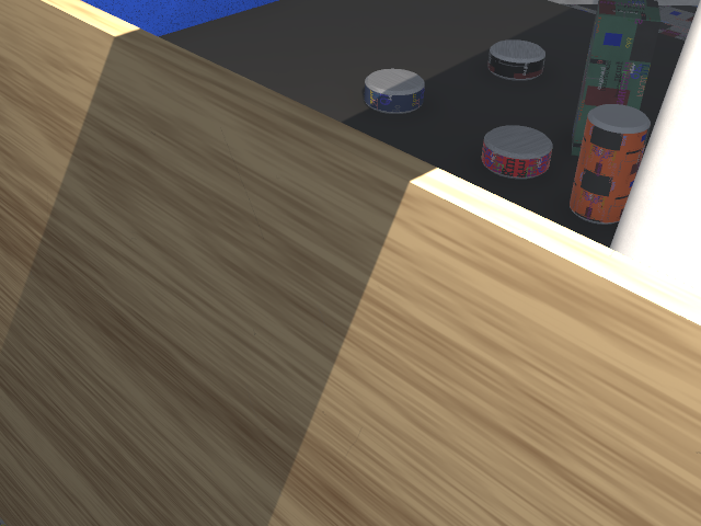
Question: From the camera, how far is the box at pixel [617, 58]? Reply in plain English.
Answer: The box at pixel [617, 58] appears at a camera distance of 101.4 cm.

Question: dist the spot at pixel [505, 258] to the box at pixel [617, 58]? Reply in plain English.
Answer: Straight-line distance, the spot at pixel [505, 258] to the box at pixel [617, 58]: 73.3 cm.

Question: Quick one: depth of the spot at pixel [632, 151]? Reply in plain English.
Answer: Along the camera's viewing axis, the spot at pixel [632, 151] is 91.0 cm out.

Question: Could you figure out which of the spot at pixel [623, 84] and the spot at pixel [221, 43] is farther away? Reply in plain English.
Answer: When the spot at pixel [623, 84] and the spot at pixel [221, 43] are compared by camera distance, the farther is the spot at pixel [221, 43].

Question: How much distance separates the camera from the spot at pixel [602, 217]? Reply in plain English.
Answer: The z-distance from the camera to the spot at pixel [602, 217] is 95.7 cm.

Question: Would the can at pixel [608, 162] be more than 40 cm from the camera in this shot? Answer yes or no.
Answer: Yes

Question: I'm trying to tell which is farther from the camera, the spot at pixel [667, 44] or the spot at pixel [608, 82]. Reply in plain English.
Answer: Ranking the spot at pixel [667, 44] and the spot at pixel [608, 82] by depth, the farther comes out as the spot at pixel [667, 44].

